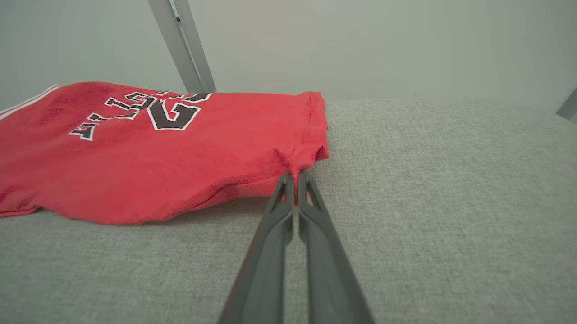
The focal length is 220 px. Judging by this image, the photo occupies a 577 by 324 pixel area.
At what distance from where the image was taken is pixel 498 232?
0.13 metres

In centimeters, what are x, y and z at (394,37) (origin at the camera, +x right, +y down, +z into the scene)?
(22.4, -26.1, 46.3)

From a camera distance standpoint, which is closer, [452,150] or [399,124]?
[452,150]

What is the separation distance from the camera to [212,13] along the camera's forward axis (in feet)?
1.47

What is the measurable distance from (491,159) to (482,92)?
52.5 centimetres

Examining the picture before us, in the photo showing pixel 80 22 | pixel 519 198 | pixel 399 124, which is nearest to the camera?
pixel 519 198

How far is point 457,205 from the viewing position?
0.14 metres

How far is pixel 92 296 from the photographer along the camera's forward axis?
4.44 inches

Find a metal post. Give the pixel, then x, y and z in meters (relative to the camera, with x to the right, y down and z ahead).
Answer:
[180,44], at (-0.241, -0.262, 0.492)

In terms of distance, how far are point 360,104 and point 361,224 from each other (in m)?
0.15

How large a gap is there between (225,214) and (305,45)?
448mm

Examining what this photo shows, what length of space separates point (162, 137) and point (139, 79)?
19.50 inches

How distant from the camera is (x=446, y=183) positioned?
15.5cm

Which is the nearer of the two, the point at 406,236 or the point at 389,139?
the point at 406,236

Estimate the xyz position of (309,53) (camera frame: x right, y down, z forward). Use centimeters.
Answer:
(4.6, -24.0, 49.2)

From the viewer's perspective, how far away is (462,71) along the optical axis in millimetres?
506

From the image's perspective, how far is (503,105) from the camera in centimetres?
23.7

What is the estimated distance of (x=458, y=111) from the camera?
0.744 feet

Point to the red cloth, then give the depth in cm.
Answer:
(135, 153), 16.8 cm
